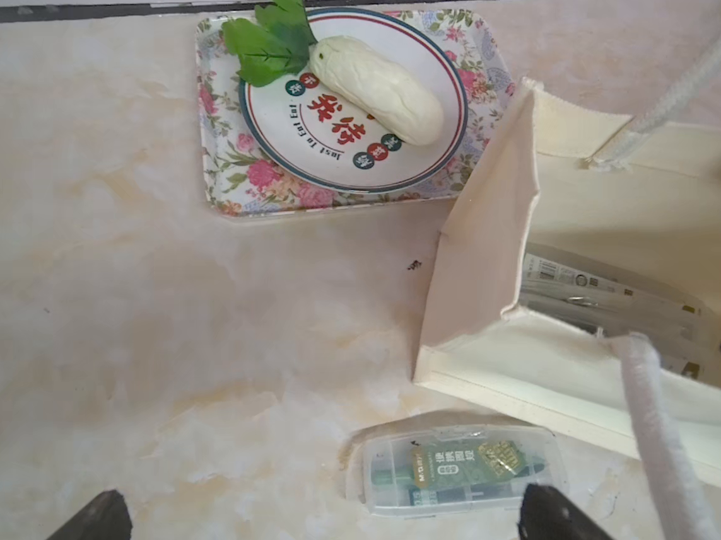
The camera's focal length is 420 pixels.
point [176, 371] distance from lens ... 0.274 m
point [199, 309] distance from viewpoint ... 0.294 m
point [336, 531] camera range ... 0.256 m
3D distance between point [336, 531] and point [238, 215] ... 0.219 m
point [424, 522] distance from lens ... 0.268 m
